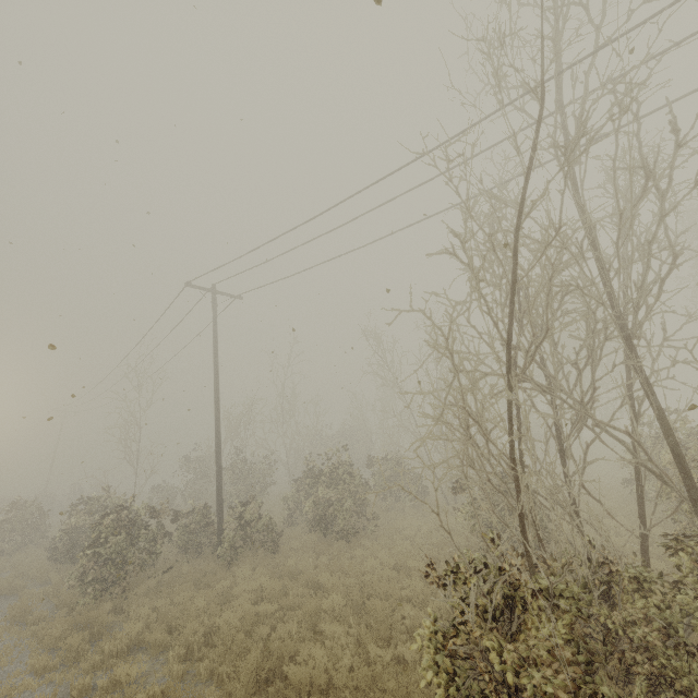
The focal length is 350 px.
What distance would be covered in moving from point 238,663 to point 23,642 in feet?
26.1

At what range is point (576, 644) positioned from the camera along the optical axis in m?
4.11

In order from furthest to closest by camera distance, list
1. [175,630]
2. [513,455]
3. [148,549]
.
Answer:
1. [148,549]
2. [175,630]
3. [513,455]

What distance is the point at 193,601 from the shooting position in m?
10.2

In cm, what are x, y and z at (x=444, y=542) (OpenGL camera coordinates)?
(325, -660, -1190)

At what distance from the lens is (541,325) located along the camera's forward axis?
6.51m

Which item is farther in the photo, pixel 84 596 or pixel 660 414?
pixel 84 596

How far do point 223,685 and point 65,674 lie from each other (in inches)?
158

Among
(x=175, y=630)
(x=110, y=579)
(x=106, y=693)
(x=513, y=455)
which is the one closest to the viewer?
(x=513, y=455)

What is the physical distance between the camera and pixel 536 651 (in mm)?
3818

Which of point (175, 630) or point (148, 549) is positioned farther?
point (148, 549)

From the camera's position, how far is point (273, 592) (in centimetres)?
997

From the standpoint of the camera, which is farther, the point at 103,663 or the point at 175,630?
the point at 175,630

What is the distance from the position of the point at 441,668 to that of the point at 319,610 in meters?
5.31

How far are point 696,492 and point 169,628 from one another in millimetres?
12644

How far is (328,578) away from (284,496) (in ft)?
27.5

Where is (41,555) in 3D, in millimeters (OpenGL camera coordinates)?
(-16590, -11168, -18859)

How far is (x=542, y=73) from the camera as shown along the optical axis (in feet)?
15.1

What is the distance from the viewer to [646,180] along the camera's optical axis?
6.13 meters

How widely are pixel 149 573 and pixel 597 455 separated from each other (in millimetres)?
29791

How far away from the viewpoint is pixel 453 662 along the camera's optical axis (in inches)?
189

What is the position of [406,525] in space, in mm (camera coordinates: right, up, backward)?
(2448, -7531, -14922)

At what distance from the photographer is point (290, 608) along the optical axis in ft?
31.4
